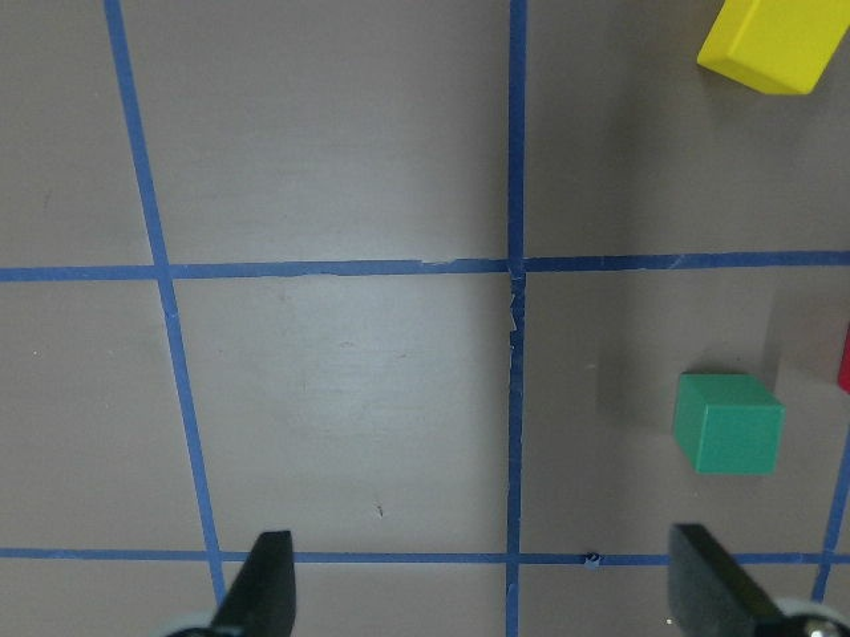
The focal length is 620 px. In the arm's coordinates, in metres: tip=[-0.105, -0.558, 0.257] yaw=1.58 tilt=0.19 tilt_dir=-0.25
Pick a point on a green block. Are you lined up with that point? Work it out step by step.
Green block: at (727, 427)
Going straight down, the gripper lands at: (468, 290)
Error right in the picture ≈ 0.160 m
Error up in the picture ≈ -0.078 m
Picture right, in the arm's axes = (cos(yaw), sin(yaw)) = (cos(1.58), sin(1.58)) = (-0.009, 1.000)
Picture up, in the arm's axes = (-sin(yaw), cos(yaw)) = (-1.000, -0.009)
Move = error right × picture right + error up × picture up = 0.160 × (-0.009, 1.000) + (-0.078) × (-1.000, -0.009) = (0.077, 0.161) m
Goal = tip + move = (-0.105, -0.558) + (0.077, 0.161) = (-0.028, -0.397) m
Length of the move = √(0.077² + 0.161²) = 0.178 m
Lined up (within 0.02 m)? 0.178 ≥ 0.02, so no
